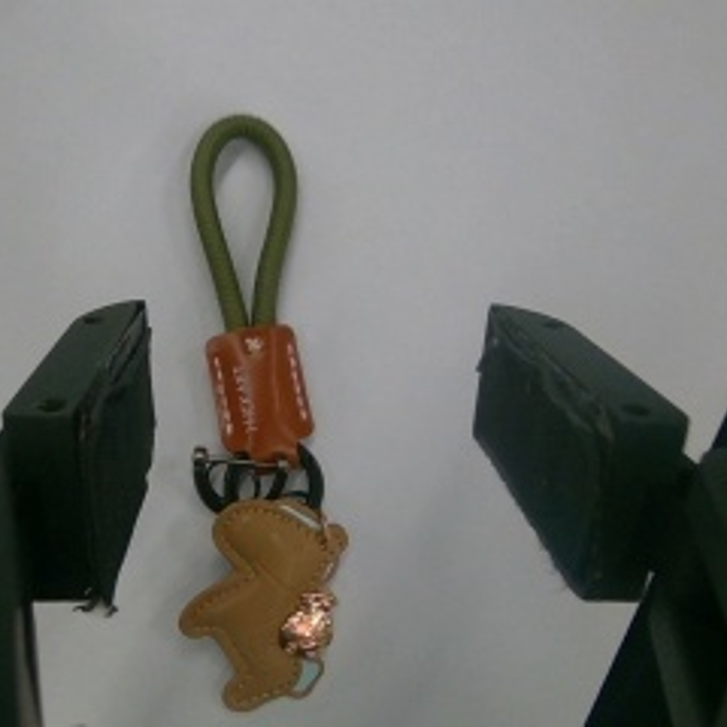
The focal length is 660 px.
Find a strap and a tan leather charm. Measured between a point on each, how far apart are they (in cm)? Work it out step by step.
Strap: pixel (237, 128), depth ≈ 19.9 cm
Tan leather charm: pixel (265, 607), depth ≈ 17.0 cm
Gap in the image plane ≈ 13.5 cm
Depth gap = 19.9 - 17.0 = 2.9 cm
Straight-line distance = √(gap in the image plane² + depth gap²) = √(13.5² + 2.9²) = 13.8 cm
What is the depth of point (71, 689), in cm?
17.6
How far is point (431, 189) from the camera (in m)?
0.21
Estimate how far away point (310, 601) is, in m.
0.17
